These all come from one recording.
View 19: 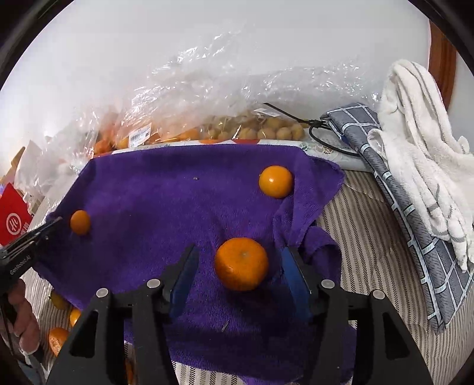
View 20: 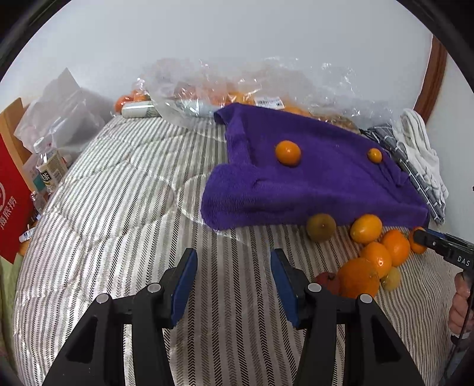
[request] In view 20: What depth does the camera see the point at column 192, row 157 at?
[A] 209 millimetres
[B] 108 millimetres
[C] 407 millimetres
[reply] [A] 209 millimetres
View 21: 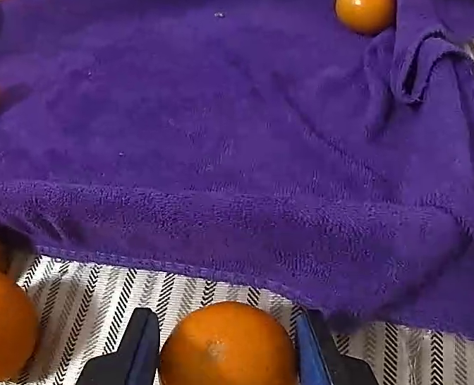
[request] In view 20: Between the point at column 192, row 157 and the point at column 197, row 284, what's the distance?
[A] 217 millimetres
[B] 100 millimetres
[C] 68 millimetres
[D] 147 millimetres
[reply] [D] 147 millimetres
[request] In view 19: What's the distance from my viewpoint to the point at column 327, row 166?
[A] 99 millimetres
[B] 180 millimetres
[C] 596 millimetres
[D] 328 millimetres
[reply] [B] 180 millimetres
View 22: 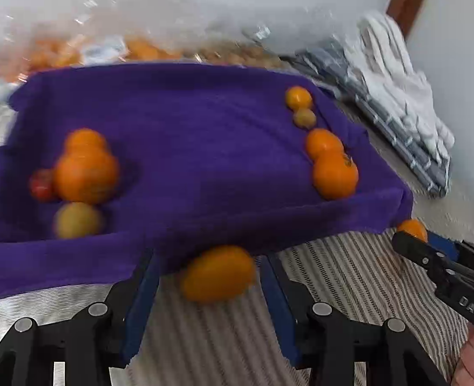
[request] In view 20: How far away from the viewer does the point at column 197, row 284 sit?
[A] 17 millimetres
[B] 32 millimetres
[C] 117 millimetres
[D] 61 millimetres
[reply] [C] 117 millimetres
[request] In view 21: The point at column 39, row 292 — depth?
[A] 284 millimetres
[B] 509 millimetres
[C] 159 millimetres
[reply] [C] 159 millimetres
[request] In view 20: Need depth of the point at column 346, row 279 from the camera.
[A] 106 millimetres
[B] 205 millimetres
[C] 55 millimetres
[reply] [A] 106 millimetres
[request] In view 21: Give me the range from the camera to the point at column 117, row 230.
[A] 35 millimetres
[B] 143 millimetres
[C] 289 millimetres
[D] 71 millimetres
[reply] [B] 143 millimetres
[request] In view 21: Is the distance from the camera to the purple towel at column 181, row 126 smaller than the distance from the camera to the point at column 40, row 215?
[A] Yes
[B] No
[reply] [B] No
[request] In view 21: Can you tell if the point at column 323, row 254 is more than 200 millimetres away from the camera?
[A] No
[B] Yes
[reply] [A] No
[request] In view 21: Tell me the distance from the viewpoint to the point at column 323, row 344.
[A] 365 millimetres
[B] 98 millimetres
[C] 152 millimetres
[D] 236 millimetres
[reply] [B] 98 millimetres
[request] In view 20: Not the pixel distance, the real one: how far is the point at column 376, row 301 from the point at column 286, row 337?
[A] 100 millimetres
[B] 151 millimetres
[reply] [A] 100 millimetres
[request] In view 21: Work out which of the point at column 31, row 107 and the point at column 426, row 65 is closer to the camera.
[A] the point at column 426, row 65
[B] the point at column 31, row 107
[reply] [A] the point at column 426, row 65
